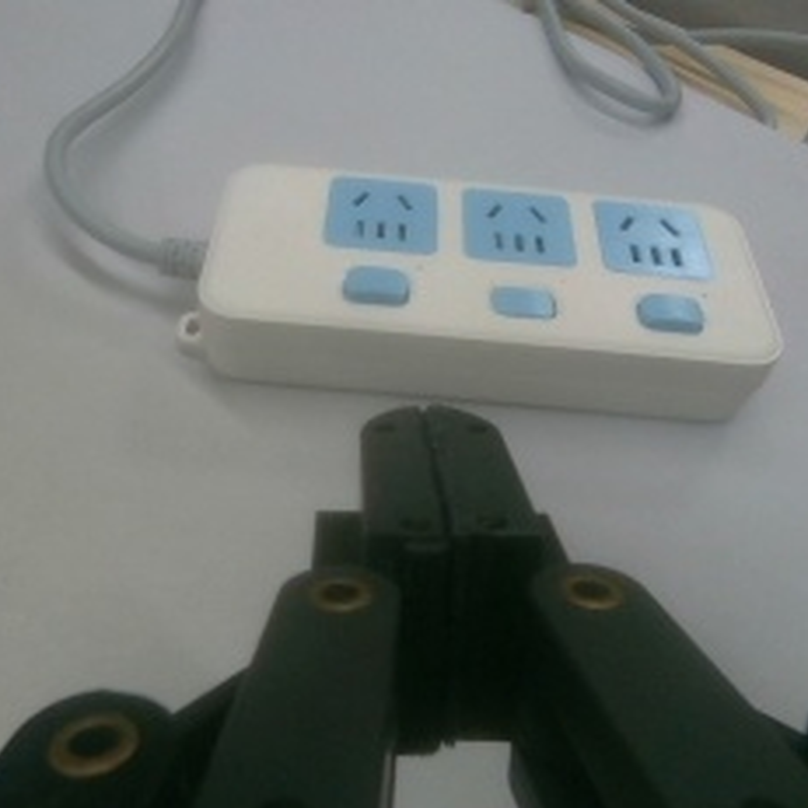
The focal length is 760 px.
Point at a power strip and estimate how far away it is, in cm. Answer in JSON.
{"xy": [484, 288], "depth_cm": 21.8}
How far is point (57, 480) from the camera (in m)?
0.206
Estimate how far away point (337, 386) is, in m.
0.226
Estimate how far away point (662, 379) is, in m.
0.216
